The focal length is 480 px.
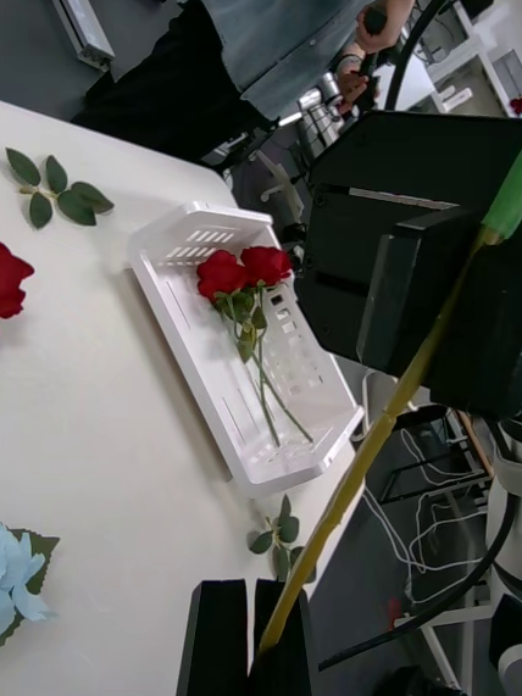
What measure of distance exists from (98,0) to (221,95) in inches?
82.53

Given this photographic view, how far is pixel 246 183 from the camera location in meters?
3.394

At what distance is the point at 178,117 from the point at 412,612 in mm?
2774

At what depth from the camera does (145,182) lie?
29.41 inches

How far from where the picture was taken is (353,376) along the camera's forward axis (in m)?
1.964

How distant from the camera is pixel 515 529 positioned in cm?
28.7

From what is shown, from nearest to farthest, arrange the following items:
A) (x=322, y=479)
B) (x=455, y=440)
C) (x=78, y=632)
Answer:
(x=78, y=632) → (x=322, y=479) → (x=455, y=440)

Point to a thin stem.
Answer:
(378, 435)

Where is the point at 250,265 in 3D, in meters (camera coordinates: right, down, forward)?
(-0.016, -0.124, 0.720)

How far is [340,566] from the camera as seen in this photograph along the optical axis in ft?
7.435

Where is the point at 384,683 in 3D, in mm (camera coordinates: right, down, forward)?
(559, 1518, 2121)

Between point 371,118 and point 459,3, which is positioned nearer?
point 371,118

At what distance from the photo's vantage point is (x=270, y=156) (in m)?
3.898

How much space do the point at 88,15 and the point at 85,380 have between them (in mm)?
2536

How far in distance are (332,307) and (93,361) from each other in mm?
407

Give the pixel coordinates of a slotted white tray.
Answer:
(195, 338)

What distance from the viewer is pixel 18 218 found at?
49.6cm

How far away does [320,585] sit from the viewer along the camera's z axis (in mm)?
2052

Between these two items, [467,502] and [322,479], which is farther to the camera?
[467,502]
